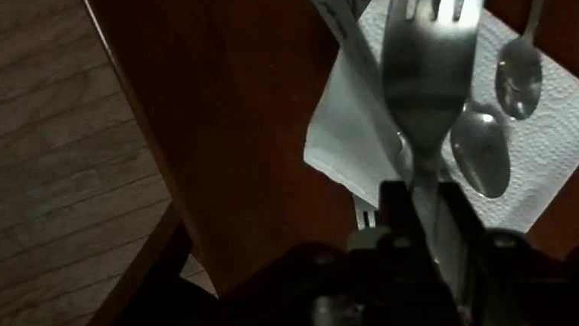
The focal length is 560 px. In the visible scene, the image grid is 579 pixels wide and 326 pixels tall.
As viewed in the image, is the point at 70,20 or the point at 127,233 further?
the point at 127,233

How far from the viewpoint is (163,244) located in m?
0.547

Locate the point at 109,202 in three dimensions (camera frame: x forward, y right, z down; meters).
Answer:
(1.188, -0.376, 0.082)

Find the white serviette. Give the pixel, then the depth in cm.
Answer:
[553, 148], 33.7 cm

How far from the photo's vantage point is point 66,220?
1.199 m

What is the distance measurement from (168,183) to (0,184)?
976mm

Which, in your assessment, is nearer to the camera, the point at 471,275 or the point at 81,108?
the point at 471,275

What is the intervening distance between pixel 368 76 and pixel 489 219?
121 millimetres

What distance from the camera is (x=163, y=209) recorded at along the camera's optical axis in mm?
1192

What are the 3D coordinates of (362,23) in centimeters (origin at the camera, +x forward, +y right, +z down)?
(31.6, 4.2, -8.0)

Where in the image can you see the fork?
(428,64)

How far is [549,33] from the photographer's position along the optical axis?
32.2 centimetres

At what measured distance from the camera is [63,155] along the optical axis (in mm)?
1160

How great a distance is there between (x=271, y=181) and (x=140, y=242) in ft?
3.067

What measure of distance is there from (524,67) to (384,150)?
0.316ft

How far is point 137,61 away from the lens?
327 millimetres

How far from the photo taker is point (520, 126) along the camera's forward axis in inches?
13.03

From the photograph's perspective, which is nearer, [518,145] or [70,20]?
[518,145]

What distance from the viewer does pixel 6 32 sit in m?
1.088
